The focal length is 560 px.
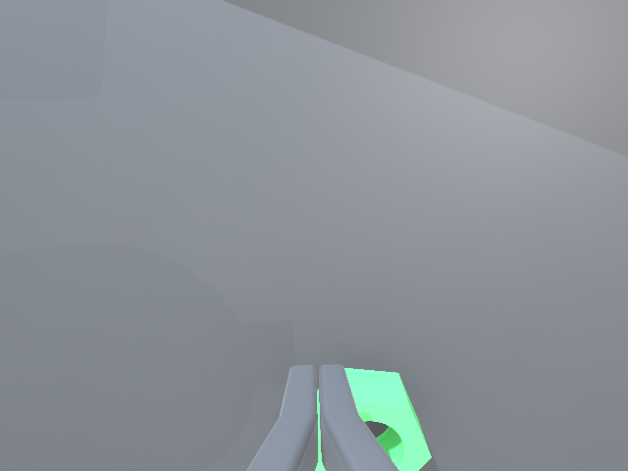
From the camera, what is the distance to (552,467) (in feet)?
0.604

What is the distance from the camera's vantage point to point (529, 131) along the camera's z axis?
148mm

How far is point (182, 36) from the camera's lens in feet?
0.449

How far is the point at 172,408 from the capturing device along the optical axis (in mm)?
170

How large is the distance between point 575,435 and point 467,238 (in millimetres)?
79

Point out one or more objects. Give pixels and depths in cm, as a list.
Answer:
- nut (390, 409): 15.4 cm

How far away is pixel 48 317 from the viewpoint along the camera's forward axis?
15.9cm

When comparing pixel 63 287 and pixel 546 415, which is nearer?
pixel 63 287

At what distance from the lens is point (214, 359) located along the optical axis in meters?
0.166

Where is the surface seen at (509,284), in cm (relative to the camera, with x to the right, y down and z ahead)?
(5.6, 1.4, 16.2)

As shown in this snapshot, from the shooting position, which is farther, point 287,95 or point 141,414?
point 141,414

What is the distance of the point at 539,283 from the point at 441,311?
0.029 metres

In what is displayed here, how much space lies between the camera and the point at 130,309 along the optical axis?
0.159 meters

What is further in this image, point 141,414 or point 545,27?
point 141,414

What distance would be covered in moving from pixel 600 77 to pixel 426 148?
0.047m

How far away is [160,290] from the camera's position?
0.518 feet

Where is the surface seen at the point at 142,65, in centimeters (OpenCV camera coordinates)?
(-4.2, -4.2, 13.8)

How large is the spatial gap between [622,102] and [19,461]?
20.3cm
